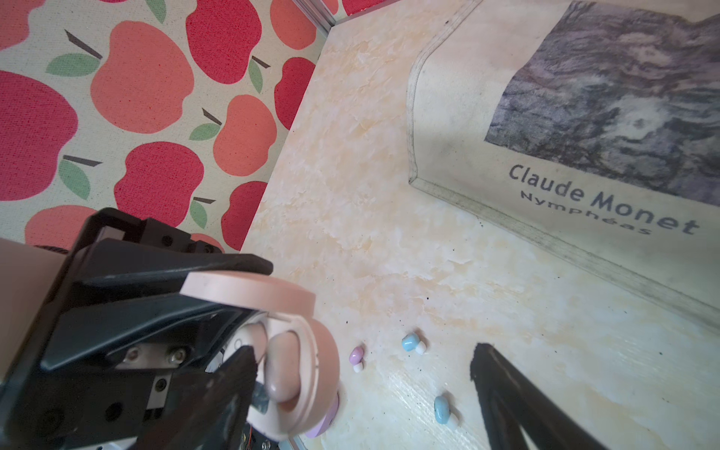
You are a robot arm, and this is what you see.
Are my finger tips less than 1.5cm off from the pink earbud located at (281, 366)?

No.

